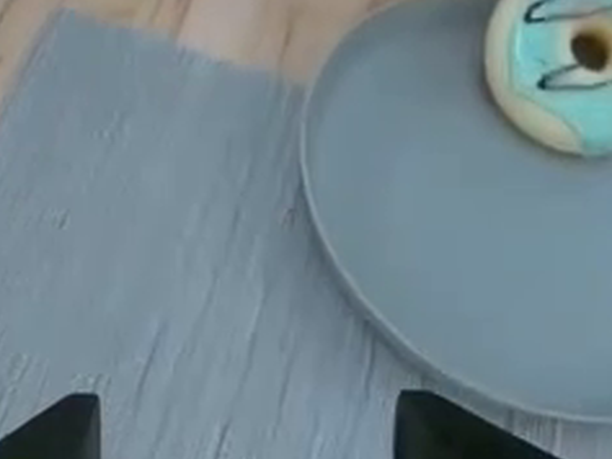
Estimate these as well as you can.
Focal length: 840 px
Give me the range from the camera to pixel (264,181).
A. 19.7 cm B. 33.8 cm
B. 33.8 cm
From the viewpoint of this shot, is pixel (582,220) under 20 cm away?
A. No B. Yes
A. No
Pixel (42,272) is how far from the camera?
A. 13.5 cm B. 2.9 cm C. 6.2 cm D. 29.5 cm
D. 29.5 cm
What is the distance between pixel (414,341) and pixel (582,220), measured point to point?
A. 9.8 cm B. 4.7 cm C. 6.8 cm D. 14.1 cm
A. 9.8 cm
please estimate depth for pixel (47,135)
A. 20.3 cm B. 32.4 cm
B. 32.4 cm
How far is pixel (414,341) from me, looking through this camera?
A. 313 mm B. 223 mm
A. 313 mm
